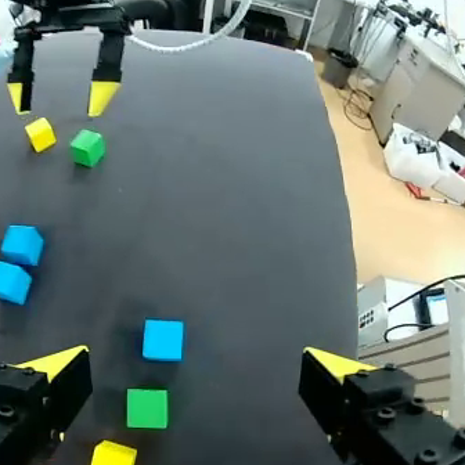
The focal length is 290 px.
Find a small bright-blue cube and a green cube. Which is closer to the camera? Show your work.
Small bright-blue cube: pixel (163, 335), depth ≈ 22.0 cm
Green cube: pixel (146, 404), depth ≈ 19.4 cm
Compare the depths: 19.4 < 22.0
Answer: green cube
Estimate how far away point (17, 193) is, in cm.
30.9
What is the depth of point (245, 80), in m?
0.447
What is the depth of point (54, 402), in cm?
7.1
